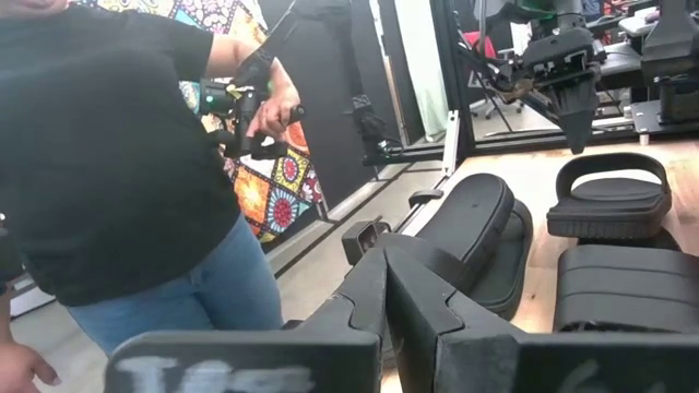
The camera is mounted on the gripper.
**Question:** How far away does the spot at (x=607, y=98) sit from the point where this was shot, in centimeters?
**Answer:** 99.1 centimeters

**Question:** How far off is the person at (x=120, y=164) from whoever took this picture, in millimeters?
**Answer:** 522 millimeters

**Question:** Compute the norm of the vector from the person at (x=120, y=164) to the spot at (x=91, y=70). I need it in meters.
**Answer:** 0.136 meters

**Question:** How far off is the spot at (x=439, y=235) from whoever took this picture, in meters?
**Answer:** 0.355 meters

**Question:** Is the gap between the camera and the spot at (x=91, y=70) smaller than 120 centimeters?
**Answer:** Yes

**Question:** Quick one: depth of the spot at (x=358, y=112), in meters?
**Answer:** 0.895 meters

